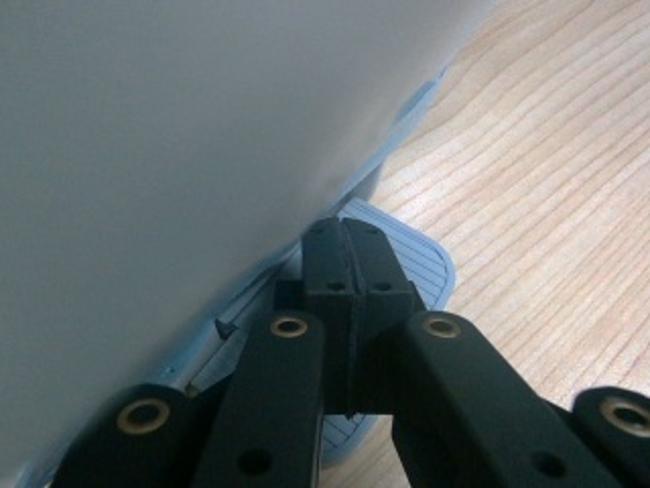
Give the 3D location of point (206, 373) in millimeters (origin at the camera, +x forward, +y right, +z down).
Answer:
(85, -23, 25)

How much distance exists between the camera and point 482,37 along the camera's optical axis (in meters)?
0.202

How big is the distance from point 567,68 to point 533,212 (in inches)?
3.39

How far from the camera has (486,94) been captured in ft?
0.587

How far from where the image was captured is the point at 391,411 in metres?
0.080

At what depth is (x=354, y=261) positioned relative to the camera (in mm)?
87

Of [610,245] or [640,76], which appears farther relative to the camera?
[640,76]

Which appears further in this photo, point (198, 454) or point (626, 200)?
point (626, 200)

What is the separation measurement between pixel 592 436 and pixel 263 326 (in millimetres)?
46

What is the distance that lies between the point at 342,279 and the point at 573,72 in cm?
16.7

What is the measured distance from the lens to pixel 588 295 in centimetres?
12.8

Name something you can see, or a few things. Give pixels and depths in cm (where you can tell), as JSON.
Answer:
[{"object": "grey foot pedal", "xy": [423, 265], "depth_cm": 11.1}, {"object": "bin wall", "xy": [92, 184]}]

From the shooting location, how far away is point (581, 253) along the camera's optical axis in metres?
0.136

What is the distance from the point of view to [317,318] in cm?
7.6

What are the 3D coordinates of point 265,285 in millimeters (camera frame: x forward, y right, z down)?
(97, -13, 9)

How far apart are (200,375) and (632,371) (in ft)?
0.350

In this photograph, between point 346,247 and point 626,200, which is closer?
point 346,247

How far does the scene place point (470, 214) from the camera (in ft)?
0.471
